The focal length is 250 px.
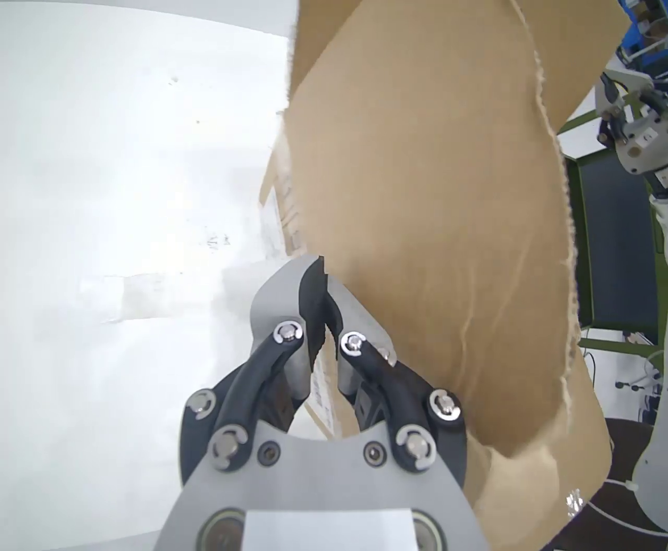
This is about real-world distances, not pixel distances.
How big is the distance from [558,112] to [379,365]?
32.5 cm

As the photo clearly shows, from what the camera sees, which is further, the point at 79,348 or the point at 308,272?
the point at 79,348

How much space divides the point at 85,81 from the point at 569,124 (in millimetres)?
1079

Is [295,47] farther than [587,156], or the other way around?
[587,156]

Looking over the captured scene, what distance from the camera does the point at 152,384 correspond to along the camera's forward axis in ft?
0.825

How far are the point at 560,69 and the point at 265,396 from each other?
0.317 meters

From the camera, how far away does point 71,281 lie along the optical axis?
229 mm

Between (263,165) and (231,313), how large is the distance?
0.183m

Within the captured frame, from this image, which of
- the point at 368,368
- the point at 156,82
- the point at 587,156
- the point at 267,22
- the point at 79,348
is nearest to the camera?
the point at 368,368

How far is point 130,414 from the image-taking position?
9.53 inches

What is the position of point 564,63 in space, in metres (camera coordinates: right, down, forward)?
(0.195, -0.175, 0.177)

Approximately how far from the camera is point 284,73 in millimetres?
316

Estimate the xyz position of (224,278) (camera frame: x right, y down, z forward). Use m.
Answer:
(-0.115, 0.001, 0.283)

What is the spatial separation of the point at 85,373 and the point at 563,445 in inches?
18.09

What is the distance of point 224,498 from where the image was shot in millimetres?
51

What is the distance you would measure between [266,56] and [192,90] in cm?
11.0

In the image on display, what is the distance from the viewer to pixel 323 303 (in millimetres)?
116

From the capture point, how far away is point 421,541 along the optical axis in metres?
0.046

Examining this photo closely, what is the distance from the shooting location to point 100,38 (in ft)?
0.783

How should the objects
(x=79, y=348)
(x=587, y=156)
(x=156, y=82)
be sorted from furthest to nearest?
(x=587, y=156) > (x=156, y=82) > (x=79, y=348)

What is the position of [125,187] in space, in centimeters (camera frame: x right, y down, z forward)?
(-20.8, -9.4, 24.9)

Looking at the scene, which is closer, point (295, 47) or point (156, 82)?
point (295, 47)

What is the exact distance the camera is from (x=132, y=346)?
0.246 metres
